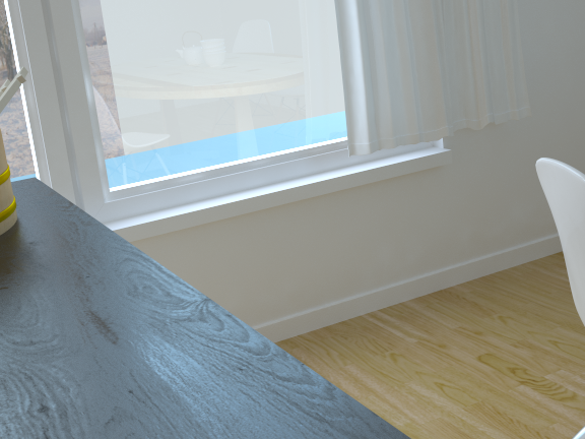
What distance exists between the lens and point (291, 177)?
10.3 feet

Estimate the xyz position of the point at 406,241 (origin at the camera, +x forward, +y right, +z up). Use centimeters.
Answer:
(337, 43, -8)

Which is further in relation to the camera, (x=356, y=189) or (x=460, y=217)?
(x=460, y=217)

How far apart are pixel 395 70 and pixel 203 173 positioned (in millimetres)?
744

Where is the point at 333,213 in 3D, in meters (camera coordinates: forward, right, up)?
(3.19, 0.15, 0.02)

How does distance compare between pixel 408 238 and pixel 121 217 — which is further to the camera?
pixel 408 238

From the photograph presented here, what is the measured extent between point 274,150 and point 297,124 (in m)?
0.12

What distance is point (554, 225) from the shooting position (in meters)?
3.71

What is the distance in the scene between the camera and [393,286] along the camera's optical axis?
11.1 ft

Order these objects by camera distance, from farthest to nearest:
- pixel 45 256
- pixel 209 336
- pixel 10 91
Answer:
pixel 10 91
pixel 45 256
pixel 209 336

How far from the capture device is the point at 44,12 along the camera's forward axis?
270 cm

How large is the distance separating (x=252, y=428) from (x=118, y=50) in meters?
2.31

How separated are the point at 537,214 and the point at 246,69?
4.59ft

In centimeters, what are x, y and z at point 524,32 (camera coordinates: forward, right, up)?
(344, 89, 72)

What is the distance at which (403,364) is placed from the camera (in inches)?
114

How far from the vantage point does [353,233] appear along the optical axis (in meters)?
3.25

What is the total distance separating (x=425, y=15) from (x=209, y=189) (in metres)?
0.95

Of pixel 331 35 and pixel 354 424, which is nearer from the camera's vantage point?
pixel 354 424

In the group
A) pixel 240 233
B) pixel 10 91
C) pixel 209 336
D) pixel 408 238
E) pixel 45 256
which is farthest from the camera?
pixel 408 238

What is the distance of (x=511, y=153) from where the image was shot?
3.53 m

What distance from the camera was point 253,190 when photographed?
3.06 m

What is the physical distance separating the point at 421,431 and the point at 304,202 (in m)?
0.95

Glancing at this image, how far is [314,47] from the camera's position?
3130mm
